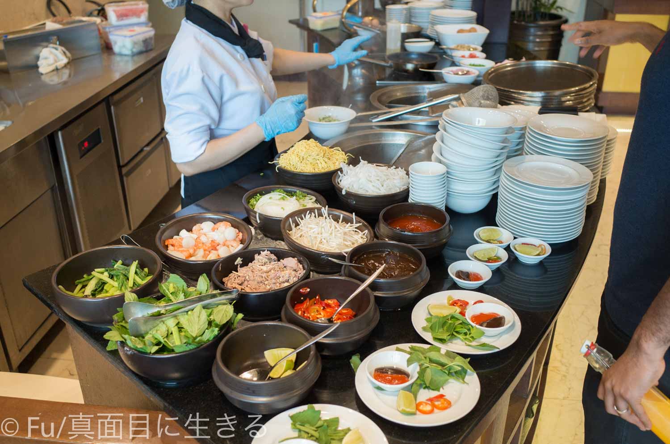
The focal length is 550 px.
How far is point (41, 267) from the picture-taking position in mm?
2900

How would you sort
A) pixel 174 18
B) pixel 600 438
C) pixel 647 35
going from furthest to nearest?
pixel 174 18 → pixel 647 35 → pixel 600 438

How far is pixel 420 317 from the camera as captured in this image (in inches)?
54.5

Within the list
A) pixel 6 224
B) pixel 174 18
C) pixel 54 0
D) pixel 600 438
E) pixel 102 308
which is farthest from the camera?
pixel 174 18

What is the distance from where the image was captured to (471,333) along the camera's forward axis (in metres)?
1.30

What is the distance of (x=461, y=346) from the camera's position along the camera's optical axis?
1.30 metres

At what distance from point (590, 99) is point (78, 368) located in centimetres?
262

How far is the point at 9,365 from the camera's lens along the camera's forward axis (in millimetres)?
2699

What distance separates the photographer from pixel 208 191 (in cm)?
237

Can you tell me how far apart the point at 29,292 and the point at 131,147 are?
138cm

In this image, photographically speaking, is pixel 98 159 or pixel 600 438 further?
pixel 98 159

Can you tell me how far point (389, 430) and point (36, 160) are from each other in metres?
2.47

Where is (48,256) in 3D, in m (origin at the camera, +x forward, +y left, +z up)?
(2.97, 1.53, -0.19)

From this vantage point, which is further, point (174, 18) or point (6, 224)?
point (174, 18)

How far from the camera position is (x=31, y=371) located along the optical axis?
2871 millimetres

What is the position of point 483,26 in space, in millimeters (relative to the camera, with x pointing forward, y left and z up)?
(4391, -1183, 1551)

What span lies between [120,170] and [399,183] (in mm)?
2512

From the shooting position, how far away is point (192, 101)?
2102 mm

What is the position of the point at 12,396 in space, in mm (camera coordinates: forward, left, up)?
(1723, 1004, -543)

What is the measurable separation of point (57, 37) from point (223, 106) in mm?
2254

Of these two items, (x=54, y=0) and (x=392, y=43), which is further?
(x=54, y=0)

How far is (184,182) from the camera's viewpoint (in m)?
2.42

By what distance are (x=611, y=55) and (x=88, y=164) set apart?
5.27 metres
